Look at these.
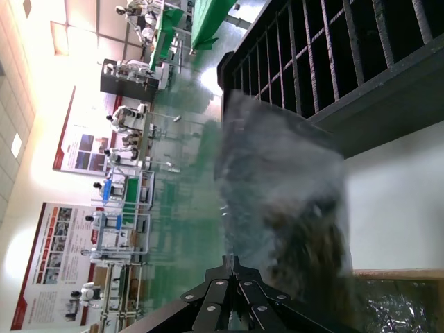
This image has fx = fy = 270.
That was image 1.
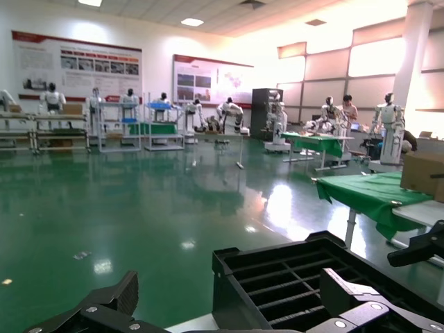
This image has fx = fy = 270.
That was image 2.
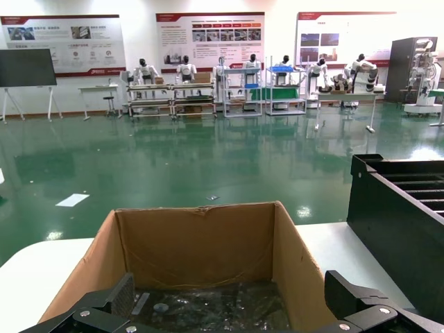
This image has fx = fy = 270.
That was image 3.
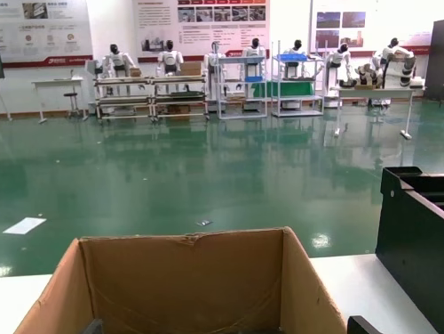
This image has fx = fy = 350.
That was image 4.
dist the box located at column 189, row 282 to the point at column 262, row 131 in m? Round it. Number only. 4.9
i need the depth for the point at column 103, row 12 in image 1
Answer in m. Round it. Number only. 7.3
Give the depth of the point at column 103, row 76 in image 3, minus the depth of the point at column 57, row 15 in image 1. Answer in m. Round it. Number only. -1.0
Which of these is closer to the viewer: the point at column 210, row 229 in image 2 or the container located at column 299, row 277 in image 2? container located at column 299, row 277 in image 2
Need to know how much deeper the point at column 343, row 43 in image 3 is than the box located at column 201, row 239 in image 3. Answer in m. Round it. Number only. 6.1
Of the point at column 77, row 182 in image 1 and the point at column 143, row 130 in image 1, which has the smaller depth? point at column 143, row 130 in image 1
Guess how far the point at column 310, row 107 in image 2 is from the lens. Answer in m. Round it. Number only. 8.4
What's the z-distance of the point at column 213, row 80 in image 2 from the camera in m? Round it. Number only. 8.2
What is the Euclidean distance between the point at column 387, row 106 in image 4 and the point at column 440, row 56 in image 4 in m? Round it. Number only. 1.4
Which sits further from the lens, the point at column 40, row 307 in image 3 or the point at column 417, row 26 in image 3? point at column 417, row 26 in image 3
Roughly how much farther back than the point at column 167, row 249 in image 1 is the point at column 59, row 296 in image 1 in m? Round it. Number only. 1.7
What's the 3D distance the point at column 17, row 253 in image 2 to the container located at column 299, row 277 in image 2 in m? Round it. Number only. 2.4
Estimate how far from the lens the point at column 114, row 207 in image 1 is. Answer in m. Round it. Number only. 6.6
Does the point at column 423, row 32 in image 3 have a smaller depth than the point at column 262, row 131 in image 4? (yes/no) no
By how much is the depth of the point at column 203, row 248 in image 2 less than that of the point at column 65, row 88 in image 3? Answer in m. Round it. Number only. 3.9
